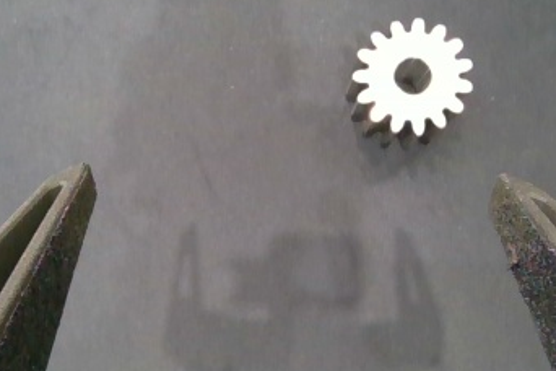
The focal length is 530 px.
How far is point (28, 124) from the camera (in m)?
0.27
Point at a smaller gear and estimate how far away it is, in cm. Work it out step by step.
Position in the image: (399, 103)
Edges: (404, 137), (420, 18)
Span in pixels = √((420 − 404)² + (137 − 18)²) = 120 px
Real span ≈ 5.5 cm
Depth = focal length × real span ÷ span in pixels = 530 × 5.5 ÷ 120 = 24.3 cm
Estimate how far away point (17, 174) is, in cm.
26.9
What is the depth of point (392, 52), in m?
0.23
